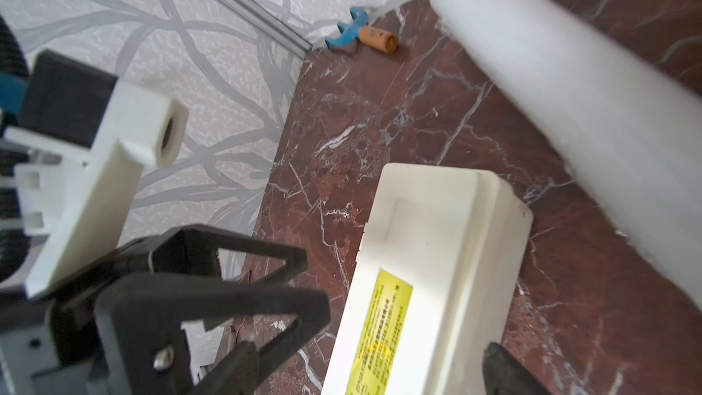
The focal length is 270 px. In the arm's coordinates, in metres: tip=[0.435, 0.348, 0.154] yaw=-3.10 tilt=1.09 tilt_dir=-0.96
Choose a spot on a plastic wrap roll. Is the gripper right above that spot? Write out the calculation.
Plastic wrap roll: pixel (654, 151)
Where the gripper would land: (467, 341)
Gap right in the image ≈ 0.091 m
Gap up in the image ≈ 0.077 m
Image right, in the arm's axes = (cos(yaw), sin(yaw)) = (cos(-3.10), sin(-3.10)) = (-0.999, -0.042)
Image up, in the arm's axes = (-sin(yaw), cos(yaw)) = (0.042, -0.999)
Move = gap right × image right + gap up × image up = 0.091 × (-0.999, -0.042) + 0.077 × (0.042, -0.999) = (-0.088, -0.081) m
Goal = tip + move = (0.435, 0.348) + (-0.088, -0.081) = (0.347, 0.267) m
Distance to move = √((-0.088)² + (-0.081)²) = 0.120 m
Lined up (within 0.02 m)? 0.120 ≥ 0.02, so no
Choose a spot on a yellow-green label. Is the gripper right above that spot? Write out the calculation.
Yellow-green label: pixel (389, 303)
Where the gripper would land: (467, 341)
Gap right in the image ≈ -0.039 m
Gap up in the image ≈ 0.018 m
Image right, in the arm's axes = (cos(yaw), sin(yaw)) = (cos(-3.10), sin(-3.10)) = (-0.999, -0.042)
Image up, in the arm's axes = (-sin(yaw), cos(yaw)) = (0.042, -0.999)
Move = gap right × image right + gap up × image up = -0.039 × (-0.999, -0.042) + 0.018 × (0.042, -0.999) = (0.040, -0.016) m
Goal = tip + move = (0.435, 0.348) + (0.040, -0.016) = (0.475, 0.332) m
Distance to move = √(0.040² + (-0.016)²) = 0.043 m
Lined up (within 0.02 m)? 0.043 ≥ 0.02, so no
